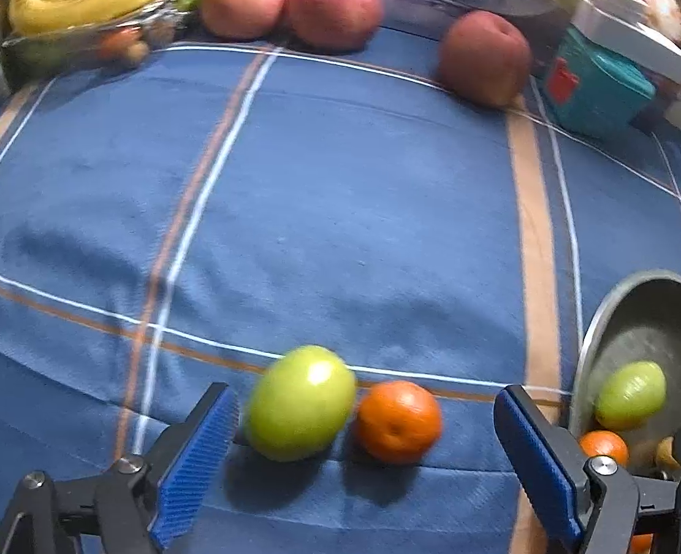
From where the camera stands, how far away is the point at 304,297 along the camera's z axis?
0.186m

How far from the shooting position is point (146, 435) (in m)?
0.147

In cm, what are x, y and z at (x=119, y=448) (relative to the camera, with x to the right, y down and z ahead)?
(-10.6, 8.0, 14.3)

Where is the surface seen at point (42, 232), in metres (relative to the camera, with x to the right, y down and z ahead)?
(-0.185, -0.028, 0.178)

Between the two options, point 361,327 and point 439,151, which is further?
point 439,151

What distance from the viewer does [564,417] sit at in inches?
6.88

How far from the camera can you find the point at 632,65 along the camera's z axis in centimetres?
21.3

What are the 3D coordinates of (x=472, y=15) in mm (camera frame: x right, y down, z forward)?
(98, -203, 225)

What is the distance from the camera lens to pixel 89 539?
0.393 feet

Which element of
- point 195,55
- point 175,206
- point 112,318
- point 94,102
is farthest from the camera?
point 195,55

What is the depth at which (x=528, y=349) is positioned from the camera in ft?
0.615

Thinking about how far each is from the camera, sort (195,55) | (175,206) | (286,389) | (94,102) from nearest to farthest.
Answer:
(286,389) → (175,206) → (94,102) → (195,55)

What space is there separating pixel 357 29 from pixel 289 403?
10.49 inches

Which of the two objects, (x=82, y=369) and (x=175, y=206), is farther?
(x=175, y=206)

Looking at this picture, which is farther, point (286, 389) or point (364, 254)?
point (364, 254)

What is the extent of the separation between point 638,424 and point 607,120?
262 millimetres

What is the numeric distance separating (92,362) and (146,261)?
0.061 metres

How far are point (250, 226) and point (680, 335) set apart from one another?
1.065 ft

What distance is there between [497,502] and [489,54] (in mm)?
288

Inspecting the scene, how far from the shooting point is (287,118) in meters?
0.232

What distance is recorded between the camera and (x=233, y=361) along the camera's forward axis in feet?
0.555

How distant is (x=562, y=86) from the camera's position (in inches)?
10.46

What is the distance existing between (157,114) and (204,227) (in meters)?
0.106
